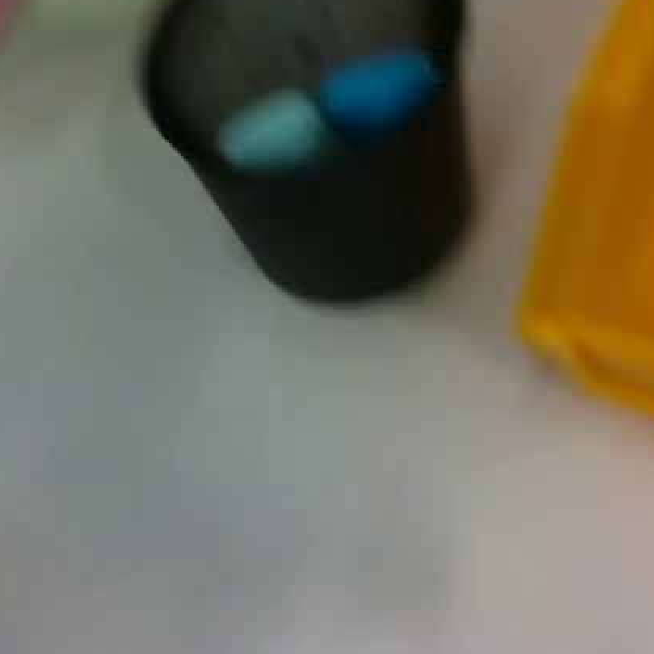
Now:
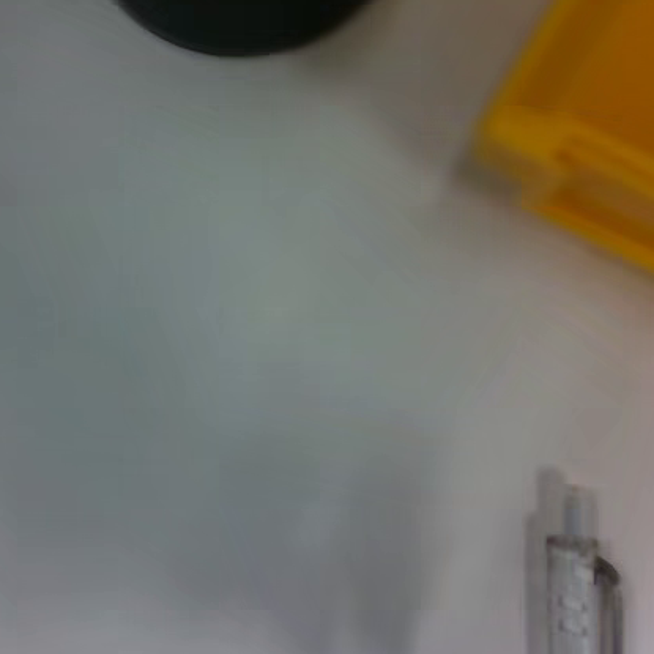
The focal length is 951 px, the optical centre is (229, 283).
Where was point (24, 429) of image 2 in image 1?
[225, 588]
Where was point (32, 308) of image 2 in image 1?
[225, 494]
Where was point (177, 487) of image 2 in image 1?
[345, 628]
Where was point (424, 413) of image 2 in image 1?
[538, 553]
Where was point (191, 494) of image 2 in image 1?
[357, 633]
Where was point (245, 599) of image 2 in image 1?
out of view
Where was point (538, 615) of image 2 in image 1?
out of view
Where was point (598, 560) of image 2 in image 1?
out of view
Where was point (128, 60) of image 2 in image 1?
[281, 308]
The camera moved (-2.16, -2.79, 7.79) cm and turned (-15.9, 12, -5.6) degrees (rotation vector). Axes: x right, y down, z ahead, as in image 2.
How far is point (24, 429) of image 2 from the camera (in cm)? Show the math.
Same point in image 1: (225, 588)
Lens distortion: small
With the camera's turn undone = (225, 588) rotated by (15.9, -12, 5.6) degrees = (10, 306)
Parallax in y = 306 − 429 = -123 px
Pixels from centre = 306 − 283 = 23 px
Depth = (focal length × move down − pixels from centre × move ahead) ÷ parallax = (951 × (-2.79) − 23 × 7.79) ÷ (-123) = (-2653.29 − 179.17) ÷ (-123) = -2832.46 ÷ (-123) = 23.0 cm
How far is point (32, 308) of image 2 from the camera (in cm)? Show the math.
Same point in image 1: (225, 494)
Lens distortion: small
With the camera's turn undone = (225, 494) rotated by (15.9, -12, 5.6) degrees = (16, 217)
Parallax in y = 217 − 308 = -91 px
Pixels from centre = 217 − 283 = -66 px
Depth = (focal length × move down − pixels from centre × move ahead) ÷ parallax = (951 × (-2.79) − (-66) × 7.79) ÷ (-91) = (-2653.29 − (-514.14)) ÷ (-91) = -2139.15 ÷ (-91) = 23.5 cm
